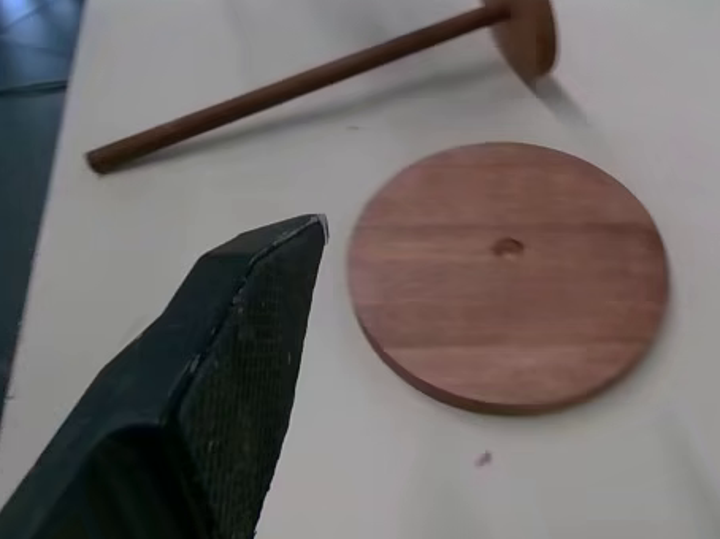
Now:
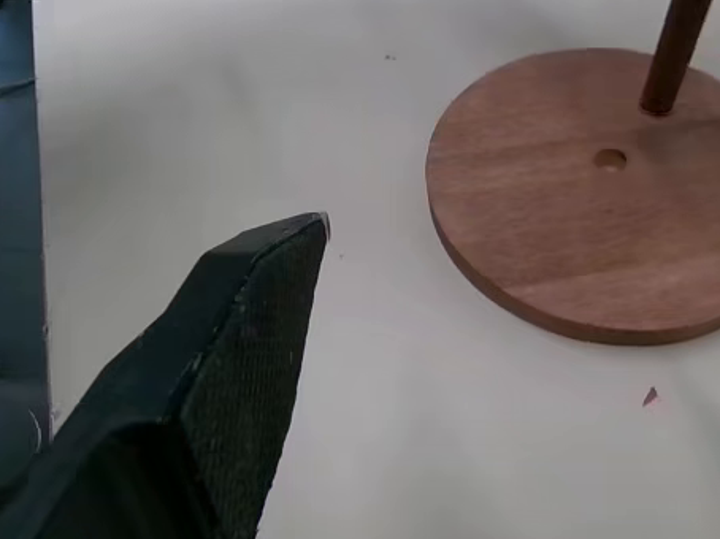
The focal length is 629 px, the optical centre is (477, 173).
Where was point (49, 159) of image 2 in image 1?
[55, 182]
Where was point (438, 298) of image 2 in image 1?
[335, 348]
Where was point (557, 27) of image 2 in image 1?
[506, 119]
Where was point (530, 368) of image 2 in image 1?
[392, 419]
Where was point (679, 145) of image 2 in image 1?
[573, 242]
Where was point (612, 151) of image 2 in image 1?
[513, 240]
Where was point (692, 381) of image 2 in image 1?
[524, 451]
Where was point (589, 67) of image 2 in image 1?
[517, 161]
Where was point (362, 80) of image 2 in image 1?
[325, 146]
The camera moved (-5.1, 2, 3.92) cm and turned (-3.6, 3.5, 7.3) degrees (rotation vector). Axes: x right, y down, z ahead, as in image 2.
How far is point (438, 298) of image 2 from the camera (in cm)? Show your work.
In image 1: (335, 348)
Lens distortion: small
Corrected for the turn = (335, 348) rotated by (3.6, -3.5, -7.3) degrees = (318, 327)
Shift in x = 318 − 438 = -120 px
Pixels from centre = 318 − 477 = -159 px
Depth = (focal length × move right − pixels from centre × move ahead) / shift = (629 × (-5.1) − (-159) × 3.92) / (-120) = (-3207.9 − (-623.28)) / (-120) = -2584.62 / (-120) = 21.5 cm
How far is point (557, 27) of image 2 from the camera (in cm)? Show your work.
In image 1: (506, 119)
Lens distortion: small
Corrected for the turn = (506, 119) rotated by (3.6, -3.5, -7.3) degrees = (458, 78)
Shift in x = 458 − 557 = -99 px
Pixels from centre = 458 − 477 = -19 px
Depth = (focal length × move right − pixels from centre × move ahead) / shift = (629 × (-5.1) − (-19) × 3.92) / (-99) = (-3207.9 − (-74.48)) / (-99) = -3133.42 / (-99) = 31.7 cm
